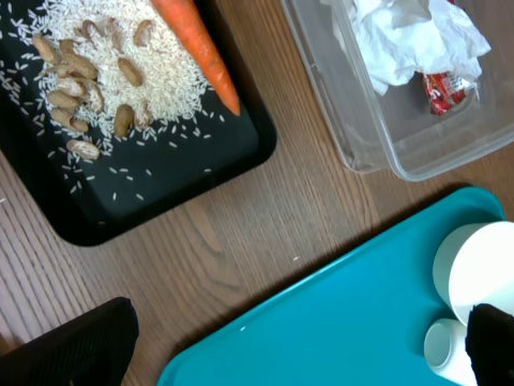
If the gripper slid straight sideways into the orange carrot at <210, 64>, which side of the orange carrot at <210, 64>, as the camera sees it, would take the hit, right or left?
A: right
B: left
A
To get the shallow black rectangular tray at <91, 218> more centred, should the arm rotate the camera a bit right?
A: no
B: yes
A
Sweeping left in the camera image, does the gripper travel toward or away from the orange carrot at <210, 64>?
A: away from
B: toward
B
